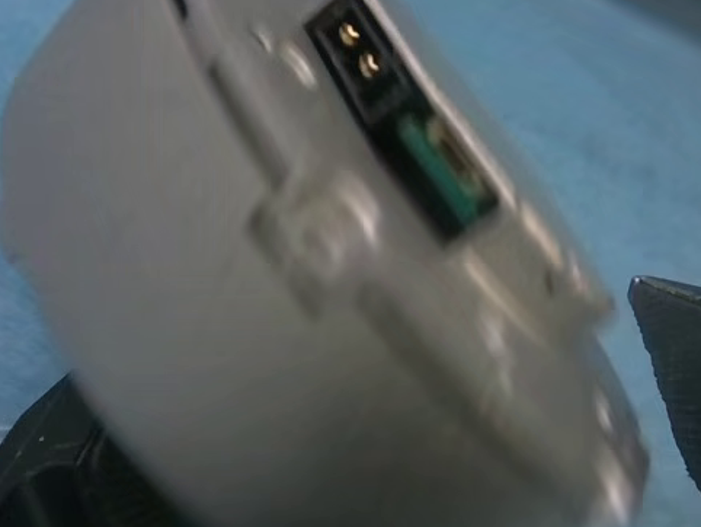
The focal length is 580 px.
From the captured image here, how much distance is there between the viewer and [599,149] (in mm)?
242

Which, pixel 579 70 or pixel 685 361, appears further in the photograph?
pixel 579 70

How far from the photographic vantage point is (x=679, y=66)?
360 millimetres

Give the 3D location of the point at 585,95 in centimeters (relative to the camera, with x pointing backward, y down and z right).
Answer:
(-27.5, -8.3, 11.6)

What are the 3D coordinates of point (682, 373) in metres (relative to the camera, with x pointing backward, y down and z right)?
(-0.086, 0.017, 0.051)

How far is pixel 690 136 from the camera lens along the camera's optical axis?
0.956 feet

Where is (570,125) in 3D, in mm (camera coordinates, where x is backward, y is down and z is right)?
(-246, -60, 97)

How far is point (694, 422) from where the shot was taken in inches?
3.27

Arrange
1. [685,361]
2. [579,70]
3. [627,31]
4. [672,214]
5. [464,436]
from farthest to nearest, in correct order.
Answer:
[627,31], [579,70], [672,214], [685,361], [464,436]

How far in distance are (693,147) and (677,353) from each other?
24.1 cm

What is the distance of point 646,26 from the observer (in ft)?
1.262

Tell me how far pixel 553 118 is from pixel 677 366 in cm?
18.0

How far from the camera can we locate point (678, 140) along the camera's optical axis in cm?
28.1

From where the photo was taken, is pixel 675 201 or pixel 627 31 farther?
pixel 627 31

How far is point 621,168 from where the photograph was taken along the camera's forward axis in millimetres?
238

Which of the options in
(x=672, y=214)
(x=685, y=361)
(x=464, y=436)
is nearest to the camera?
(x=464, y=436)

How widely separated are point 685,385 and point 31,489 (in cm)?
8.8

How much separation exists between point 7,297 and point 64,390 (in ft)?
0.144

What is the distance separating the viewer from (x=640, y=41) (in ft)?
1.190

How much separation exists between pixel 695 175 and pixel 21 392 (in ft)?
0.917

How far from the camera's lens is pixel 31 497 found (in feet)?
0.208

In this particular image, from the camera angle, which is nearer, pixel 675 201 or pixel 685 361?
pixel 685 361
